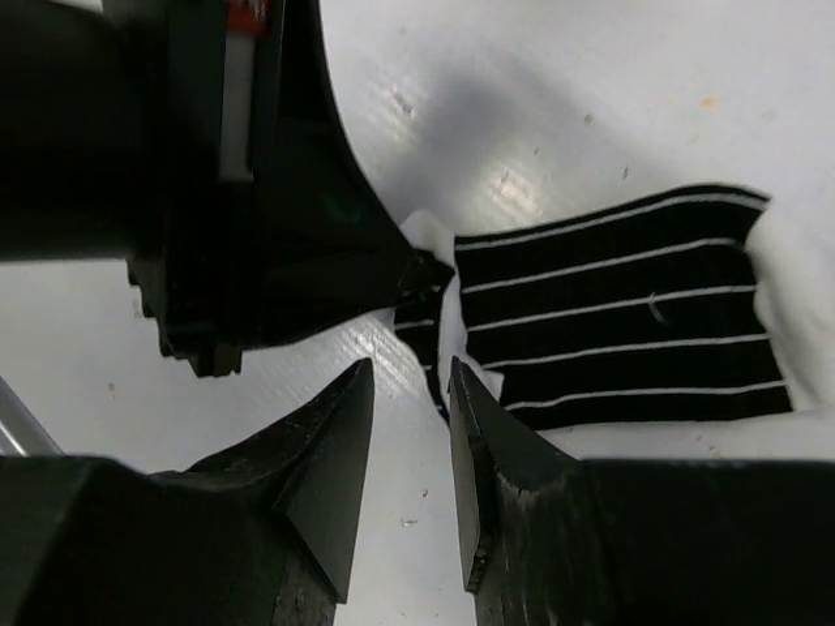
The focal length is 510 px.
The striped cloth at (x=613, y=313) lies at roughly 194 mm from the camera.
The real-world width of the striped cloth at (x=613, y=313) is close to 104 mm.
